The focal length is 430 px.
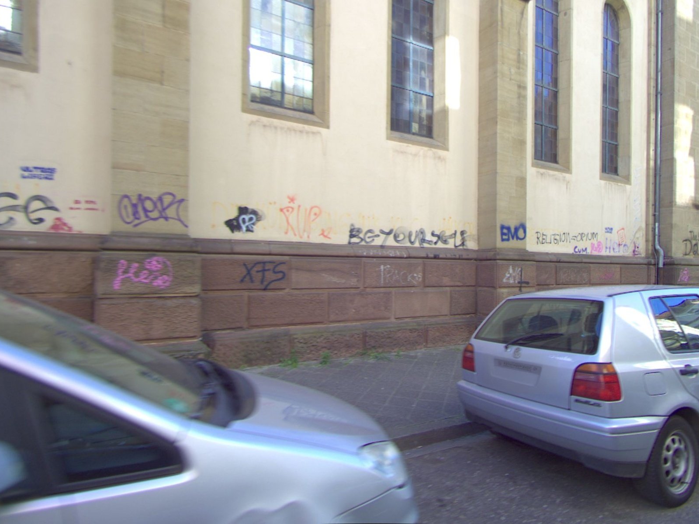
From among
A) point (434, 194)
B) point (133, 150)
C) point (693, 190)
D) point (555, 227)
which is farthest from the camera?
point (693, 190)

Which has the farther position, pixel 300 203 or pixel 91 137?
pixel 300 203

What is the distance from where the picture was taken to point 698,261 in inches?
441

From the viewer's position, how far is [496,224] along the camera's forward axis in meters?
7.79

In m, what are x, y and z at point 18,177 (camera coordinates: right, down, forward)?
(-3.68, -0.90, 5.07)

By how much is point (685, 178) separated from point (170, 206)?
12.6 m

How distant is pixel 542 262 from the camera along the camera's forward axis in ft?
29.1

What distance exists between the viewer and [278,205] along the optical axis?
21.0ft

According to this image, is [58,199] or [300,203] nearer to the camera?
[58,199]

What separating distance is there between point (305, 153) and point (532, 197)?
5110 millimetres

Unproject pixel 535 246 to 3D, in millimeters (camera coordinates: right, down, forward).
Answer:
(4017, -332, 9013)

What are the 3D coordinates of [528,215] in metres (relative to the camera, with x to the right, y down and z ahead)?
(3.79, -0.96, 8.87)

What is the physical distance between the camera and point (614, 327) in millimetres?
2802

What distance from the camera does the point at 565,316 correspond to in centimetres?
302

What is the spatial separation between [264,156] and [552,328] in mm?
4643

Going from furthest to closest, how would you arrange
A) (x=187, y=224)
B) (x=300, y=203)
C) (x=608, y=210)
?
1. (x=608, y=210)
2. (x=300, y=203)
3. (x=187, y=224)

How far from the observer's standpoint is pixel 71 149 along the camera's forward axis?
5.26 metres

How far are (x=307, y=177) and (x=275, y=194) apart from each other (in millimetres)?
572

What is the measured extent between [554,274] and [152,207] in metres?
7.81

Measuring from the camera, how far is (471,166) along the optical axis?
8127 mm

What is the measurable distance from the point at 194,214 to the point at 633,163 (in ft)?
35.3

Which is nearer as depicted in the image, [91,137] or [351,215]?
[91,137]

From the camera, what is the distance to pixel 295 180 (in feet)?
21.4
